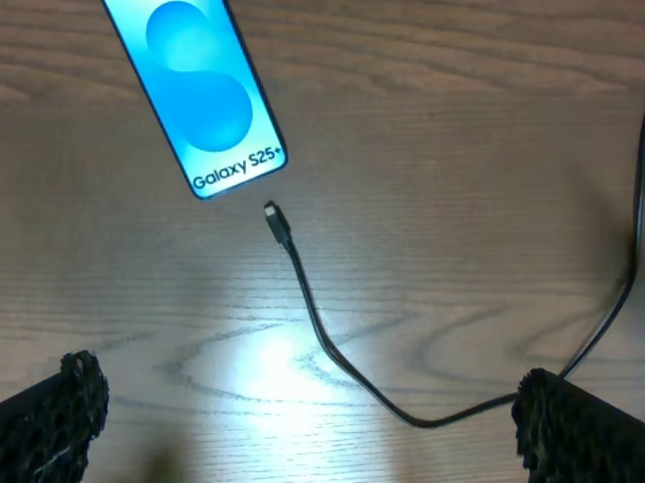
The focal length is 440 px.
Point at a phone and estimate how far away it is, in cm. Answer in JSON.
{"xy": [180, 38], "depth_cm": 28.9}
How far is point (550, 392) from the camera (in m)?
0.086
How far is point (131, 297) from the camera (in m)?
0.338
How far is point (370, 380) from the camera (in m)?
0.379
